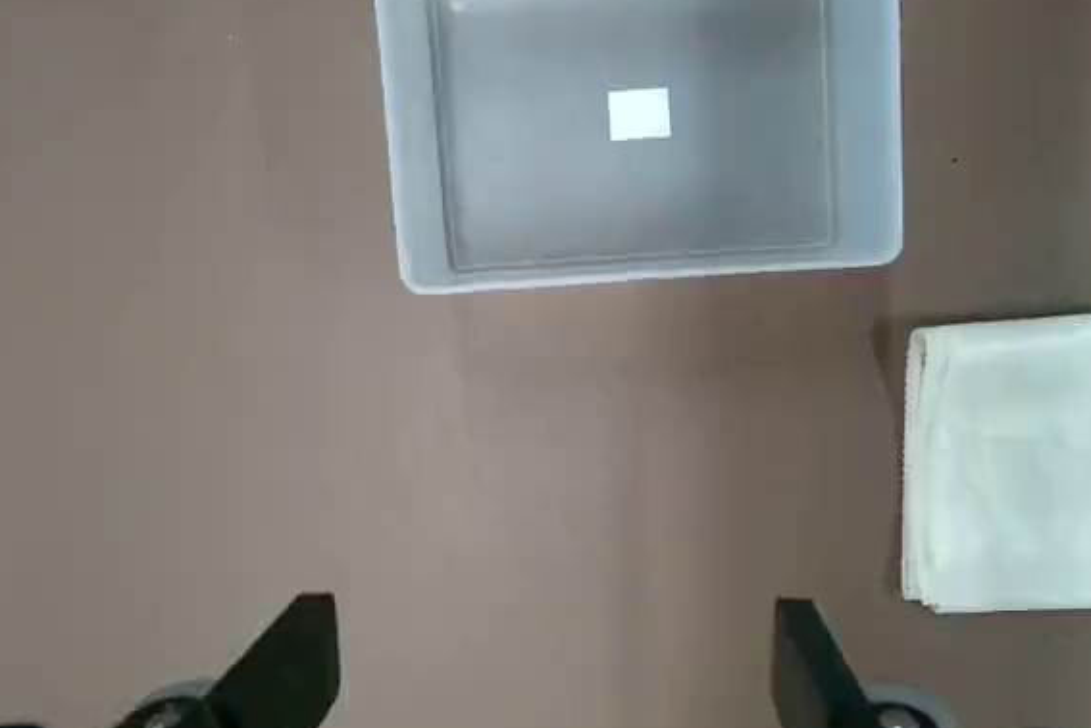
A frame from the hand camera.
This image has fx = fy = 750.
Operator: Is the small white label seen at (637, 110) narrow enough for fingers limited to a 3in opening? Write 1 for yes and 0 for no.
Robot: 1
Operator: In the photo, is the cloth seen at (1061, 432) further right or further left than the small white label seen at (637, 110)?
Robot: right
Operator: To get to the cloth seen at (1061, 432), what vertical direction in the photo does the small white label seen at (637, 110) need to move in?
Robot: down
